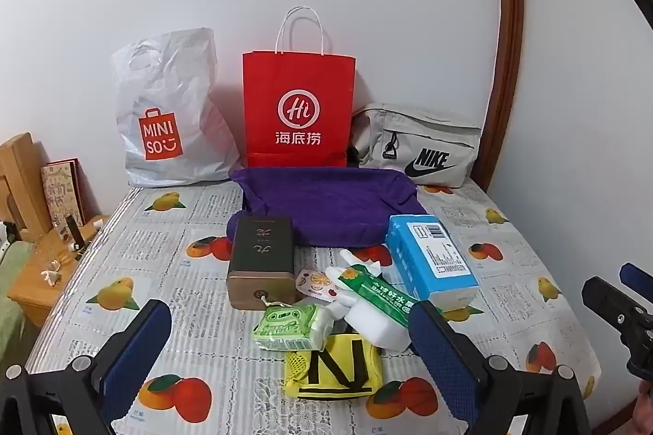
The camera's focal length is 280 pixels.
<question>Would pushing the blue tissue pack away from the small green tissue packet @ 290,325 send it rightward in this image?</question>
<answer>yes</answer>
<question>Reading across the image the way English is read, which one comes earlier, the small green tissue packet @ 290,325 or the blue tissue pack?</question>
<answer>the small green tissue packet</answer>
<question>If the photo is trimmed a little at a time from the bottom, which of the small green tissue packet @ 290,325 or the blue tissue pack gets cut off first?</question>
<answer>the small green tissue packet</answer>
